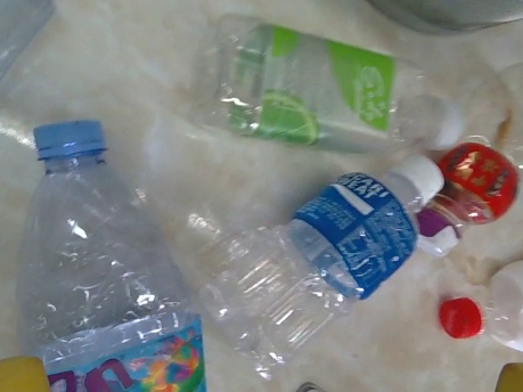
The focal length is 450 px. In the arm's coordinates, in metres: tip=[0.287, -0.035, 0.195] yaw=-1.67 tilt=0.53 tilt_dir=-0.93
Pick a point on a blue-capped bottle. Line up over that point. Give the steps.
Blue-capped bottle: at (105, 318)
Spot straight below the gripper: (154, 254)
Gap right in the picture ≈ -0.026 m
Gap up in the picture ≈ -0.026 m
Picture right, in the arm's axes = (cos(yaw), sin(yaw)) = (cos(-1.67), sin(-1.67)) = (-0.099, -0.995)
Picture up, in the arm's axes = (-sin(yaw), cos(yaw)) = (0.995, -0.099)
Move = gap right · picture right + gap up · picture up = -0.026 · (-0.099, -0.995) + (-0.026) · (0.995, -0.099) = (-0.023, 0.028) m
Target = tip + move = (0.287, -0.035) + (-0.023, 0.028) = (0.264, -0.007) m
Distance to move = √((-0.023)² + 0.028²) = 0.036 m
Lined up before moving (within 0.02 m)? 0.036 ≥ 0.02, so no
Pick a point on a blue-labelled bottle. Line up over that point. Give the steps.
Blue-labelled bottle: at (350, 231)
Spot straight below the gripper: (154, 254)
Gap right in the picture ≈ 0.098 m
Gap up in the picture ≈ 0.012 m
Picture right, in the arm's axes = (cos(yaw), sin(yaw)) = (cos(-1.67), sin(-1.67)) = (-0.099, -0.995)
Picture up, in the arm's axes = (-sin(yaw), cos(yaw)) = (0.995, -0.099)
Move = gap right · picture right + gap up · picture up = 0.098 · (-0.099, -0.995) + 0.012 · (0.995, -0.099) = (0.002, -0.099) m
Target = tip + move = (0.287, -0.035) + (0.002, -0.099) = (0.289, -0.134) m
Distance to move = √(0.002² + (-0.099)²) = 0.099 m
Lined up before moving (within 0.02 m)? 0.099 ≥ 0.02, so no
